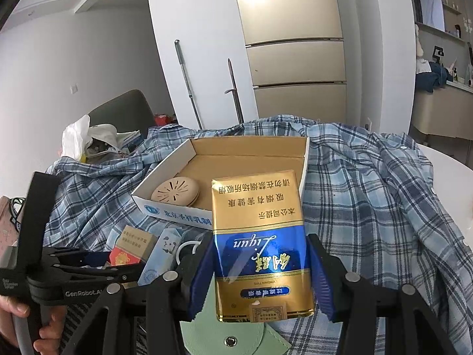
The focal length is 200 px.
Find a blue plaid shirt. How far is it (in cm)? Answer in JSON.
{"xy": [370, 202], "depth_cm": 23.9}
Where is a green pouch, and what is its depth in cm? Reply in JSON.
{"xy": [260, 346], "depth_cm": 12.7}
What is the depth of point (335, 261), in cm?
8.7
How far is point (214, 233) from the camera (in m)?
0.11
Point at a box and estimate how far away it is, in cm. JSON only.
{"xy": [202, 159], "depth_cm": 39.6}
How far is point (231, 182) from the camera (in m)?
0.12
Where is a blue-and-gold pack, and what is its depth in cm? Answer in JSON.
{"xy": [262, 271], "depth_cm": 10.2}
